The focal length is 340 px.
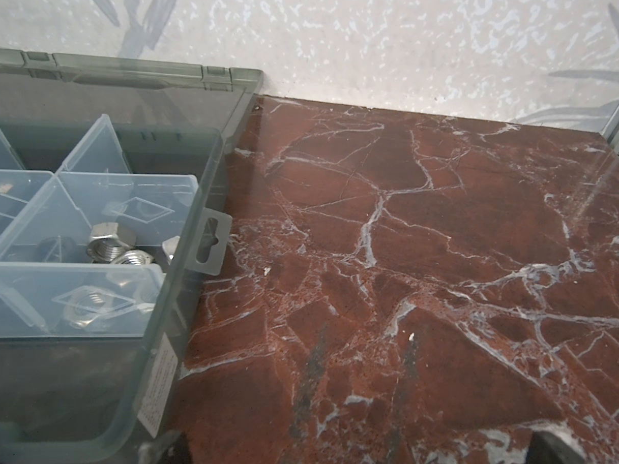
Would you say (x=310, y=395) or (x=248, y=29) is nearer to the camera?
(x=310, y=395)

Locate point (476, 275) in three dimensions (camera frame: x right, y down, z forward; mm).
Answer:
(119, 29, 230)

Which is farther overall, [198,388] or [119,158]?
[119,158]

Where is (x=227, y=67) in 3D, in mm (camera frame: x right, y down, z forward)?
(-94, -182, 436)

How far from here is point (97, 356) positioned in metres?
0.20

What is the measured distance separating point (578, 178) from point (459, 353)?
246 mm

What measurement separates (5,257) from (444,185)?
292mm

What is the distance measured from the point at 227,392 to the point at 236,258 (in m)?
0.09

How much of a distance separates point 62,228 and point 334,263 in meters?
0.16

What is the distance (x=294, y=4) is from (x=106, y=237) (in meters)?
0.30

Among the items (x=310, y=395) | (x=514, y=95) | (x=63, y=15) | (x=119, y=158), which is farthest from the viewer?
(x=63, y=15)

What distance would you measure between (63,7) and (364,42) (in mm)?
331

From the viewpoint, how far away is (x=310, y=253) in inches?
9.66

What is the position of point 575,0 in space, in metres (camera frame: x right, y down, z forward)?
(0.276, -0.224, 0.334)

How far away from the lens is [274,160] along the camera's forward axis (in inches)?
12.70

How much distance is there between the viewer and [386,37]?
388 millimetres

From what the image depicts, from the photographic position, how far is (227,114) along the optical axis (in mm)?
375

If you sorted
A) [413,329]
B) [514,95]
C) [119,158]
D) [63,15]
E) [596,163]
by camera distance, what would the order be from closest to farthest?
[413,329] → [119,158] → [596,163] → [514,95] → [63,15]

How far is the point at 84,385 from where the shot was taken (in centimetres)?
18.5

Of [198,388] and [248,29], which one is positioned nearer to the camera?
[198,388]

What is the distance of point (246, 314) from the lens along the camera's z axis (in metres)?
0.21

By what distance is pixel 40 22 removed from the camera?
17.33 inches

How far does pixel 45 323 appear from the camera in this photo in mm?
192
